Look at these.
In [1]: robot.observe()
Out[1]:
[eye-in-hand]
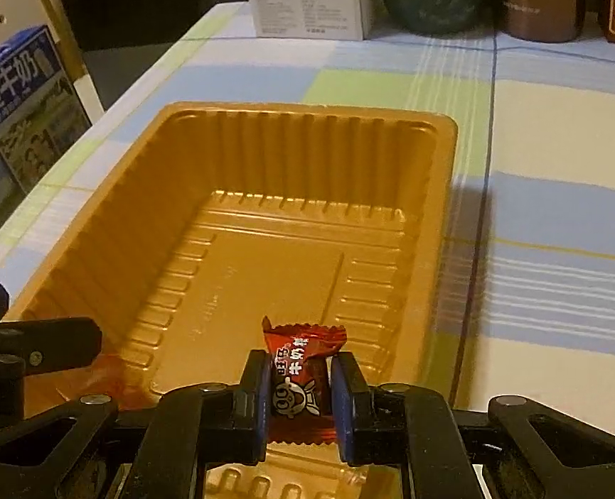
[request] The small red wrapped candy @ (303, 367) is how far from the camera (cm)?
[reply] about 13.1 centimeters
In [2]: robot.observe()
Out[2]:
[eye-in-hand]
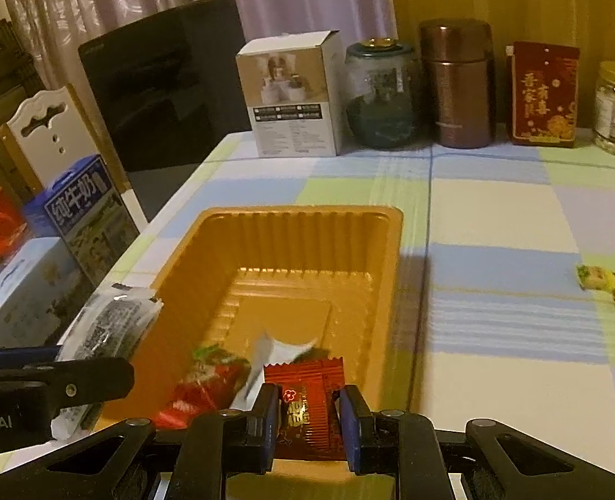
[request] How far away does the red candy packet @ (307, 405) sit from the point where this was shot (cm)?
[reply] about 13.5 centimeters
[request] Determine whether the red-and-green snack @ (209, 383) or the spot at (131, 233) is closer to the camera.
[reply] the red-and-green snack @ (209, 383)
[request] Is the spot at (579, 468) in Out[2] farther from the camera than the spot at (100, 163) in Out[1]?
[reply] nope
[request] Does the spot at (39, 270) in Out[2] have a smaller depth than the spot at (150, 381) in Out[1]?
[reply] nope
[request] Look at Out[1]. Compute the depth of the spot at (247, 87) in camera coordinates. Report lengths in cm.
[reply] about 51.8 centimeters
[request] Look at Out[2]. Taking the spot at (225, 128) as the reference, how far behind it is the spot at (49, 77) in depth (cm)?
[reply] about 84.5 centimeters
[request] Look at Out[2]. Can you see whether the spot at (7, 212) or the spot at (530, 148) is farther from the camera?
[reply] the spot at (7, 212)
